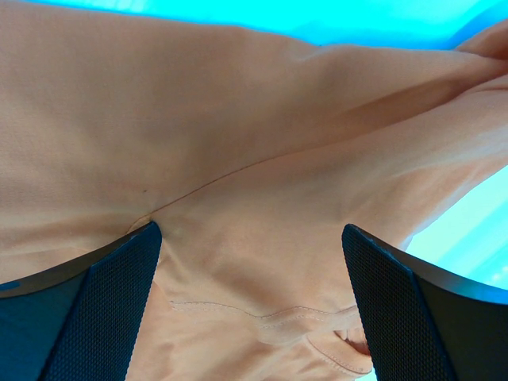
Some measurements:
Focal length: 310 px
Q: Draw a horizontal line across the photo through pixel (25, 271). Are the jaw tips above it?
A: yes
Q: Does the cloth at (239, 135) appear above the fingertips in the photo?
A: yes
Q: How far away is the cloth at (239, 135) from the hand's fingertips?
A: 4.5 cm
